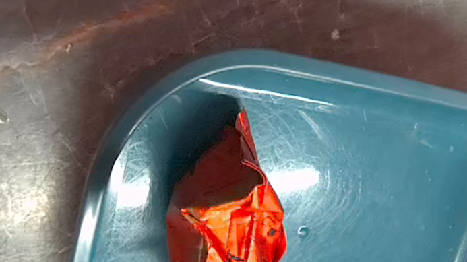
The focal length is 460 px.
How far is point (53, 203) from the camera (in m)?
0.199
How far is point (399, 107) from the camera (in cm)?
22.5
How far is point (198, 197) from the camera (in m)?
0.184
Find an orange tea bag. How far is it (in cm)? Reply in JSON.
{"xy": [225, 207], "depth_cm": 17.7}
